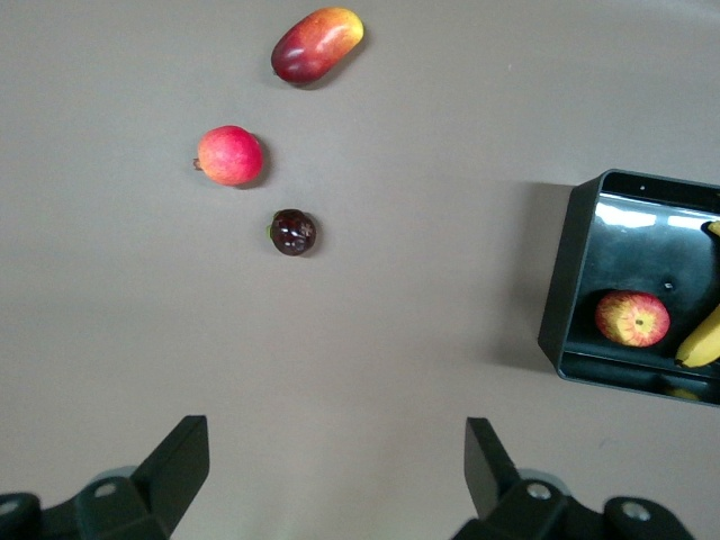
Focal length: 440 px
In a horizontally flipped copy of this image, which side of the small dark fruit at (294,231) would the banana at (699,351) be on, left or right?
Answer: left
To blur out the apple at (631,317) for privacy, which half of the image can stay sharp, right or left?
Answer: left
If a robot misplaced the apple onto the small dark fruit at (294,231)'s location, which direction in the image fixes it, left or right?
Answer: right
